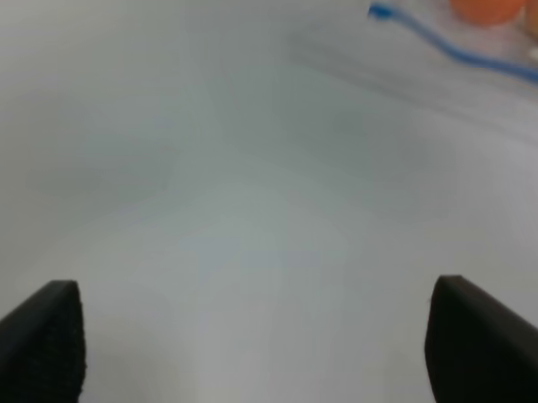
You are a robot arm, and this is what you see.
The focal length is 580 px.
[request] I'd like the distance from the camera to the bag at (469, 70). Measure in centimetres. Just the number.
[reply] 48.2
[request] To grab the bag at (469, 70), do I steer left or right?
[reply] right
